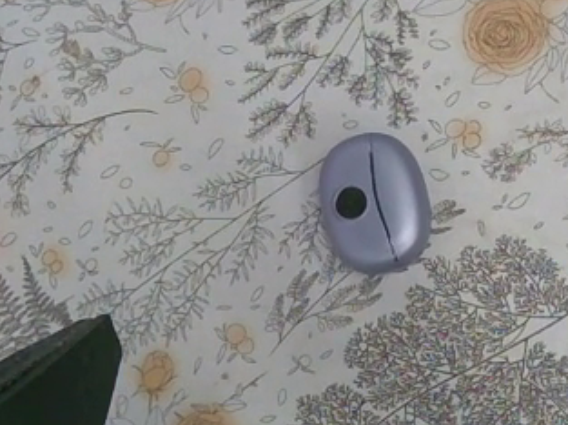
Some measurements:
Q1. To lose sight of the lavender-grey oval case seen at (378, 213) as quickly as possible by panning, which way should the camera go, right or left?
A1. left

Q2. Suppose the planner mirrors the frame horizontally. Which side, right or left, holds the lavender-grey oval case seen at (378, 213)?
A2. left

